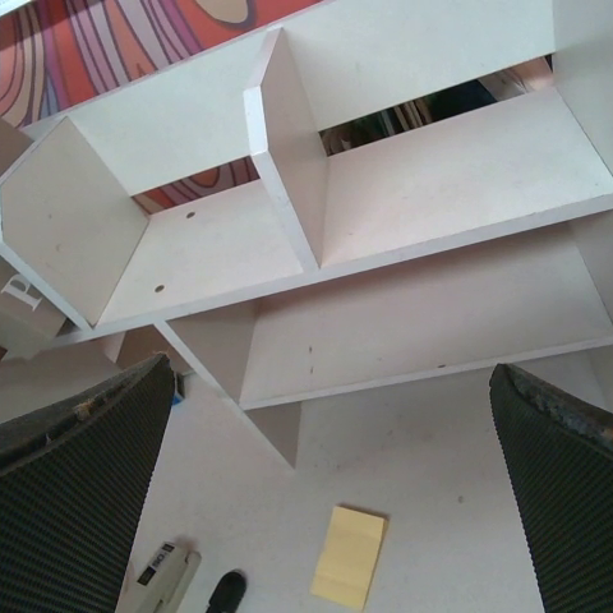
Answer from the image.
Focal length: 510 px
[request] What lateral offset separates the bookshelf near (468, 242) from the gripper's fingertips?
[reply] 8.0 centimetres to the right
[request] how far ahead along the gripper direction is the bookshelf near (468, 242)
[reply] 14.9 centimetres
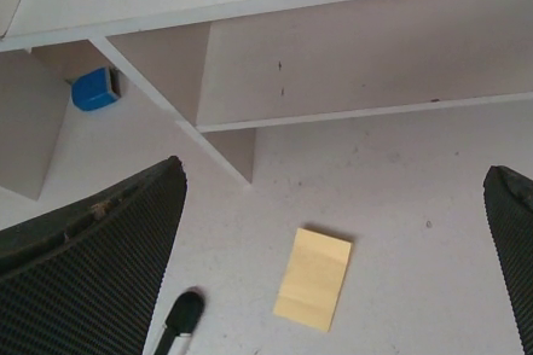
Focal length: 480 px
[request] What lateral offset separates the small yellow paper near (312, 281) from the gripper's fingertips?
[reply] 2.3 centimetres to the left
[request] how far ahead along the gripper direction is the small yellow paper
[reply] 7.2 centimetres
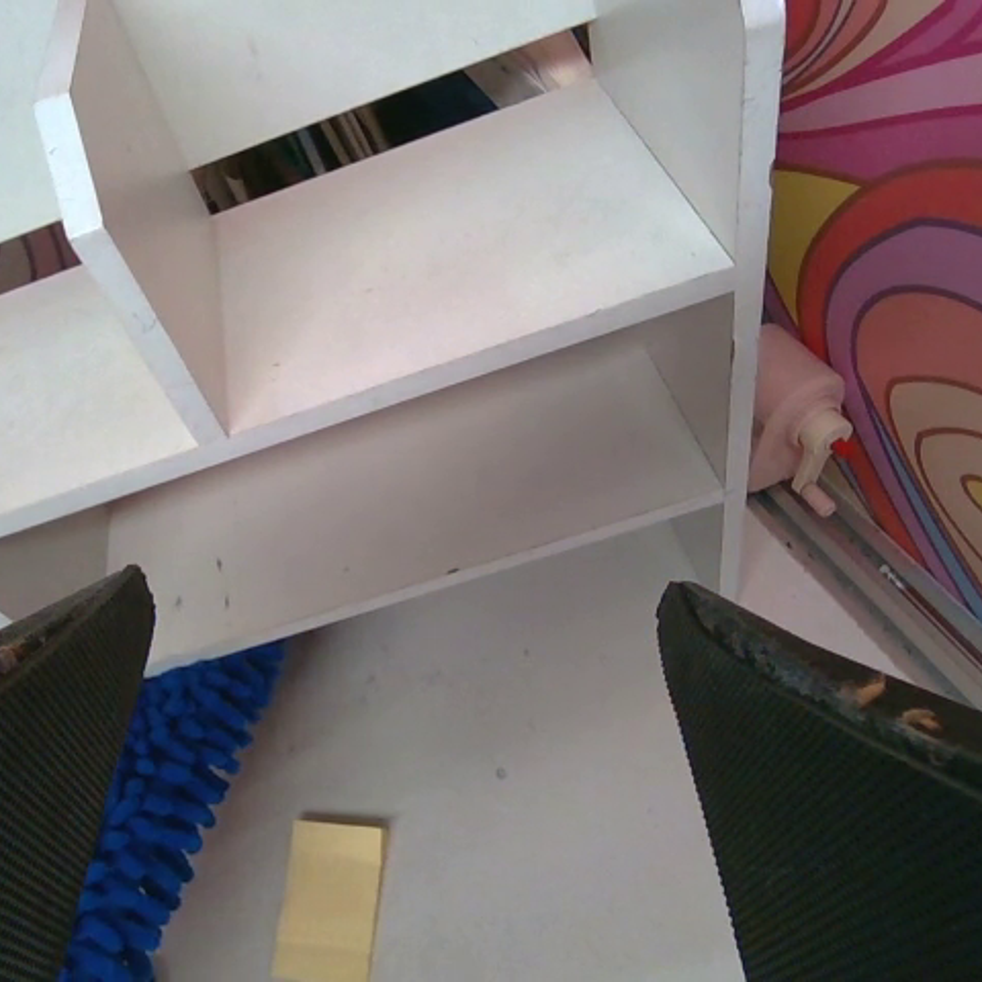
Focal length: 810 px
[request] What lateral offset separates the small yellow paper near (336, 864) from the gripper's fingertips?
[reply] 4.0 centimetres to the left
[request] how far ahead along the gripper direction is the small yellow paper
[reply] 4.4 centimetres
